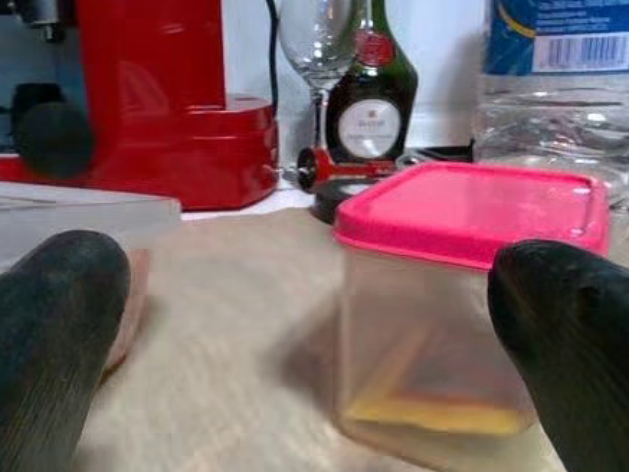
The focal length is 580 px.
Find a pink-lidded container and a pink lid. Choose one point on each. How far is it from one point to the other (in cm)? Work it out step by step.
Pink-lidded container: pixel (431, 392), depth ≈ 15.2 cm
Pink lid: pixel (508, 207), depth ≈ 16.0 cm
Offset across the image ≈ 5.4 cm
Depth offset = 16.0 - 15.2 = 0.8 cm
Straight-line distance = sqrt(offset across the image^2 + depth offset^2) = sqrt(5.4^2 + 0.8^2) = 5.5 cm
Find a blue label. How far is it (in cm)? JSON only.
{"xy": [595, 13], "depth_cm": 19.1}
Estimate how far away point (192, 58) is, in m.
0.408
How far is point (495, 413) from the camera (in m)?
0.145
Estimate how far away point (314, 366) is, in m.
0.208
